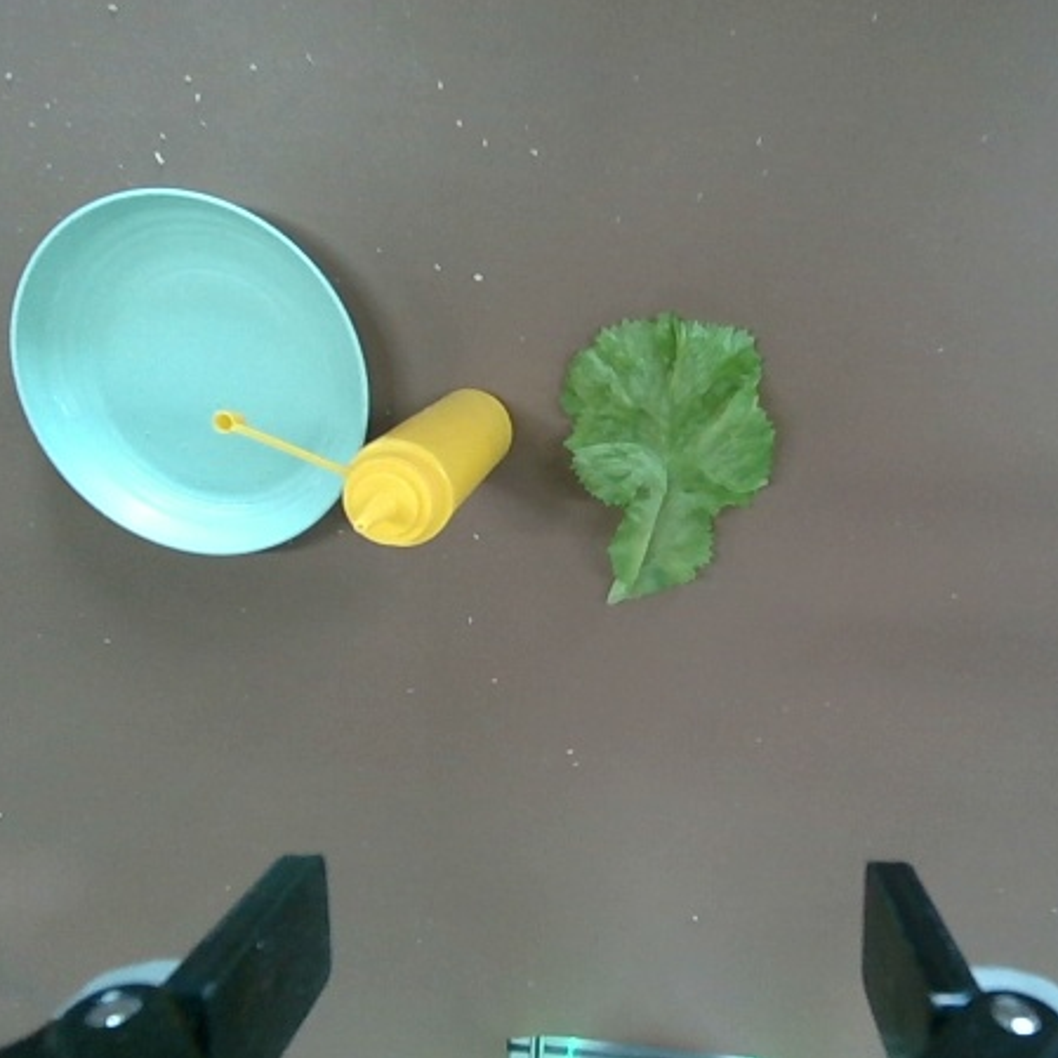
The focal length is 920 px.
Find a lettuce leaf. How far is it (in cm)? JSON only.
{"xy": [672, 434], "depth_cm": 50.7}
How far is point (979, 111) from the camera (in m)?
0.457
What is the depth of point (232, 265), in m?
0.490
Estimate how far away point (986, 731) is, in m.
0.568
